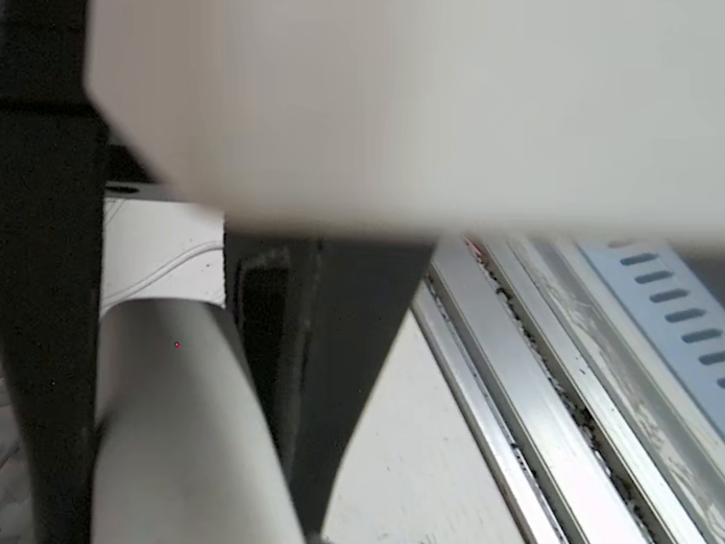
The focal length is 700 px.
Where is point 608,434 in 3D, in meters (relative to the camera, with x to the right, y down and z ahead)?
(0.097, 0.061, 0.343)

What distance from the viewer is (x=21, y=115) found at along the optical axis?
0.080 metres

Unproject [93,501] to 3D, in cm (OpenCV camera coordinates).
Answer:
(-3.7, 2.9, 9.3)

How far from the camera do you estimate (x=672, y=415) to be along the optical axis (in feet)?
1.140

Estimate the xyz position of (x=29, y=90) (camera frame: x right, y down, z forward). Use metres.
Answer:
(-0.041, -0.021, 0.080)

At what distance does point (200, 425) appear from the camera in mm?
98

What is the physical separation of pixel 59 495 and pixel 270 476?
2.9 cm

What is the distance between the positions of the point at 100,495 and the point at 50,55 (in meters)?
0.055

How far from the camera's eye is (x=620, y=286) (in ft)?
1.271

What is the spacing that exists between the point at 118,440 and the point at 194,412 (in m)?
0.011

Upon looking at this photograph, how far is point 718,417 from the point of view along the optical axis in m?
0.348

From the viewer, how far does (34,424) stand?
89 millimetres

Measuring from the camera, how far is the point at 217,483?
9.0cm

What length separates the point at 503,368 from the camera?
1.181 feet

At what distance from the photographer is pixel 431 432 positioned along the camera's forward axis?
0.339 m
